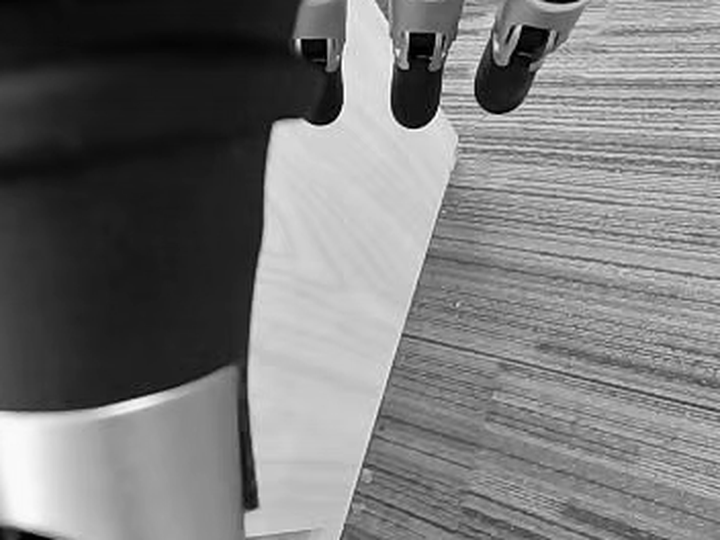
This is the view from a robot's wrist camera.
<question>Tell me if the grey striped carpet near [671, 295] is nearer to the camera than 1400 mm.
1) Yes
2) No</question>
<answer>1</answer>
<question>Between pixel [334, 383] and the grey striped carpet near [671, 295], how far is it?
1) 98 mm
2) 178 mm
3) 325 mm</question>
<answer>3</answer>
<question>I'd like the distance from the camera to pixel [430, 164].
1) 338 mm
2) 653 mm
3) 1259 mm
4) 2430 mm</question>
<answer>2</answer>
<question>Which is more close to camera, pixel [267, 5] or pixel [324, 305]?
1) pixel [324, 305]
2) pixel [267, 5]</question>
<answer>2</answer>
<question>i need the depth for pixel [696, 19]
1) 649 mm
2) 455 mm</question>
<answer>1</answer>
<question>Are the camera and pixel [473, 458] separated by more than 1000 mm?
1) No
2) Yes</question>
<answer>1</answer>
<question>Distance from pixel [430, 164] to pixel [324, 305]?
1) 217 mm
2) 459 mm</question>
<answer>1</answer>
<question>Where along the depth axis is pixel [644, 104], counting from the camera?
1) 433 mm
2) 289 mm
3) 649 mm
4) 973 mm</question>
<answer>3</answer>
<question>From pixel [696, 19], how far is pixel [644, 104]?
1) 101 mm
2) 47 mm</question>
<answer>1</answer>
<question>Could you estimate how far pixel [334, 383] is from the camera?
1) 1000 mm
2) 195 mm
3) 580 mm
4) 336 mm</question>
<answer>3</answer>
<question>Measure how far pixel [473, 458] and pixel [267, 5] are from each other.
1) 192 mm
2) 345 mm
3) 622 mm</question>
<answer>3</answer>
